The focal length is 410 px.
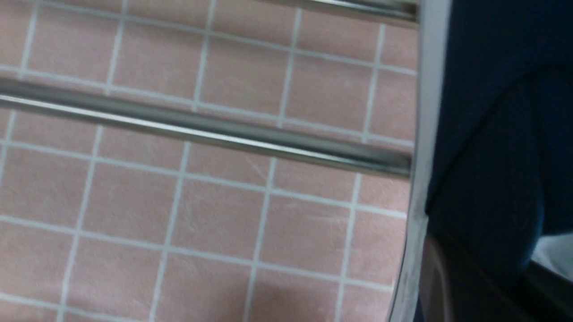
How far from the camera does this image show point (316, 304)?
0.216 metres

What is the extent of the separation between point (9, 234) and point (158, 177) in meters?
0.084

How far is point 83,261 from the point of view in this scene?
0.217m

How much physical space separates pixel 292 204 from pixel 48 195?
0.132m

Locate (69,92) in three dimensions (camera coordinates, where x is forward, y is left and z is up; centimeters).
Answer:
(22.5, 12.4, 4.2)

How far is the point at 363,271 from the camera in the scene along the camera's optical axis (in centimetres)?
21.8

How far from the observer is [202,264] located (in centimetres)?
21.8

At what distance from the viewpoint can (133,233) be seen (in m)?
0.219

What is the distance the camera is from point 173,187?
0.726 feet

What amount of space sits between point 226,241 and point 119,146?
0.079 meters

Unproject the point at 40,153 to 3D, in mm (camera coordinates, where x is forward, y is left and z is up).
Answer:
(222, 138, 8)

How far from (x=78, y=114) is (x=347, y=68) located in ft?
0.495

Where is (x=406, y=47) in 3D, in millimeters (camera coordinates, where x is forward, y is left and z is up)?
(230, -63, 68)

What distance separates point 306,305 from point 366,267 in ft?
0.125

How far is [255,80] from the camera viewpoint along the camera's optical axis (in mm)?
227

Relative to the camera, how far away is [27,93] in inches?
8.85

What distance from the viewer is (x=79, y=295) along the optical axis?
0.216m

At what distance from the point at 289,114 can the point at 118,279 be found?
0.418ft
